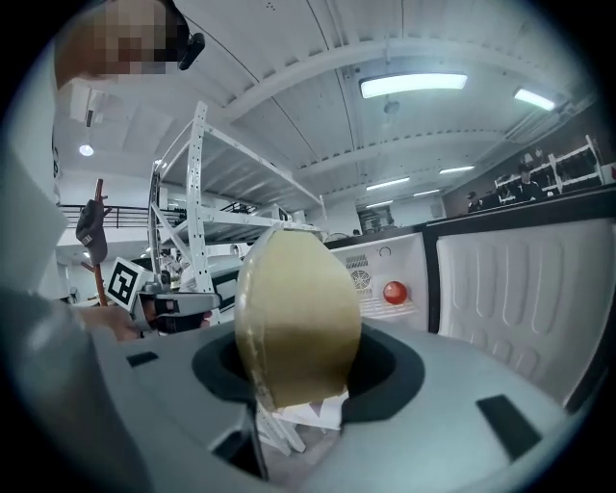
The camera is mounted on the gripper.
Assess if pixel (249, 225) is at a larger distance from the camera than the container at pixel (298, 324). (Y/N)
Y
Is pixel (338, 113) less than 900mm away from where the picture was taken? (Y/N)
N
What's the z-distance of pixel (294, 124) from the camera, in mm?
1649mm
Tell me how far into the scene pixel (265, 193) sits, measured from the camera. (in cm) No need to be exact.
140cm
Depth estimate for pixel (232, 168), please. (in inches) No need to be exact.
33in
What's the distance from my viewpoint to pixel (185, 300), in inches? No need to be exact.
7in
